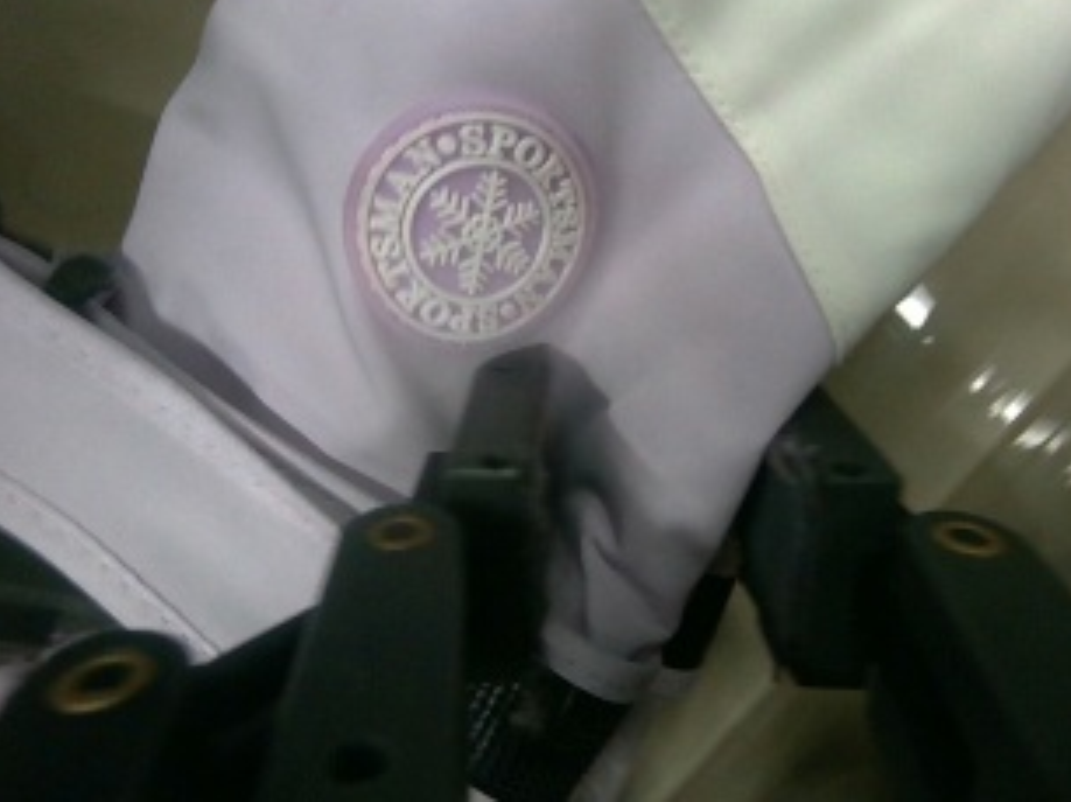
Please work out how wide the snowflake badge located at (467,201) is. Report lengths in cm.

Maybe 2.6 centimeters.

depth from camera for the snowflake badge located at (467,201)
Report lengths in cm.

Its depth is about 8.3 centimeters.

